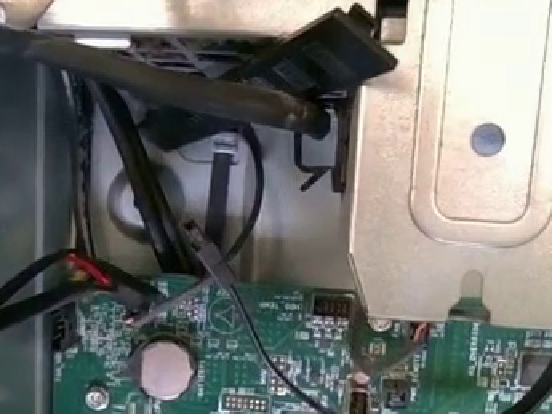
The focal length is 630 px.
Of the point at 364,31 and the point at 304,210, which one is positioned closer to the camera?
the point at 364,31

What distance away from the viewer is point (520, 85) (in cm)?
12.3

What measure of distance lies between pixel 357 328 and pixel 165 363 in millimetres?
66

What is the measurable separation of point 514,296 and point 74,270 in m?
0.117

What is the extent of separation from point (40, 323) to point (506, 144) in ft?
0.516

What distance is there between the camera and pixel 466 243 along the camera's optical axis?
0.123 meters

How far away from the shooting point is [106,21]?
5.14 inches

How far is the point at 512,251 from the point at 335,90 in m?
0.047

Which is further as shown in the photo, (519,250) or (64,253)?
(64,253)

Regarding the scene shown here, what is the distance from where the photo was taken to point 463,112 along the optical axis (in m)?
0.123

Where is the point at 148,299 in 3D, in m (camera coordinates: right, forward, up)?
(-0.037, 0.180, -0.027)

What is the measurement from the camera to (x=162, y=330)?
0.213 metres

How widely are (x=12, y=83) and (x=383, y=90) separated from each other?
0.397 feet

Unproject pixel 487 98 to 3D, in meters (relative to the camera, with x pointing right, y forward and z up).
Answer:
(0.040, 0.123, 0.020)

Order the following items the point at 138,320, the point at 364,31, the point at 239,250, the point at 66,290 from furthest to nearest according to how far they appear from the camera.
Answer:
1. the point at 239,250
2. the point at 138,320
3. the point at 66,290
4. the point at 364,31

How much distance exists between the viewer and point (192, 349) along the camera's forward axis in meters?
0.211

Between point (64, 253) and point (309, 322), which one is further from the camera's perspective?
point (309, 322)

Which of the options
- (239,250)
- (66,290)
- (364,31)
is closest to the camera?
(364,31)

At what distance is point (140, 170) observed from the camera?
0.214m

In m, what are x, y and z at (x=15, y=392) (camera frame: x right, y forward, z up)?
(-0.083, 0.192, -0.059)

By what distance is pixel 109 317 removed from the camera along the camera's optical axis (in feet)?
0.701

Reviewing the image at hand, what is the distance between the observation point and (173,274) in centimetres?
21.7

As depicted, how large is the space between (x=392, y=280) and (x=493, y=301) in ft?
0.065
